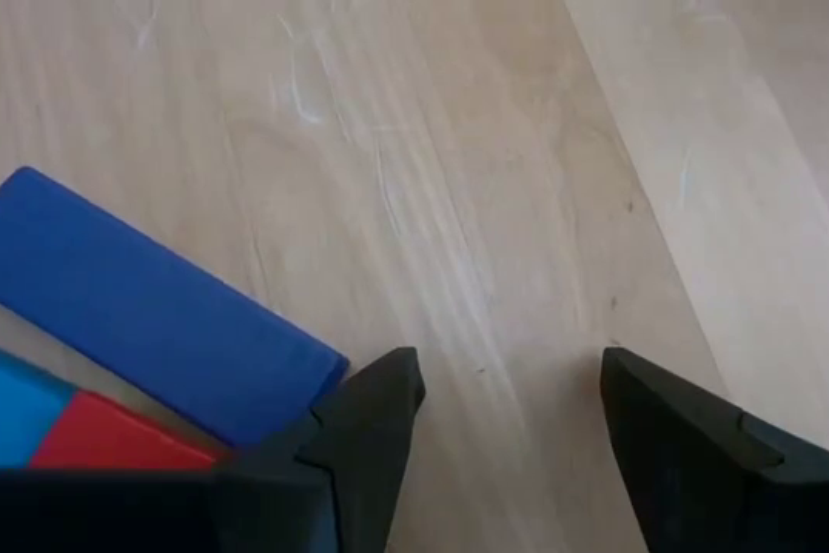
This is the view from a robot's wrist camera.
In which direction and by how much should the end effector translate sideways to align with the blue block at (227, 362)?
5.5 cm to the left
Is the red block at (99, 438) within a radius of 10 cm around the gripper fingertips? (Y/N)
Y
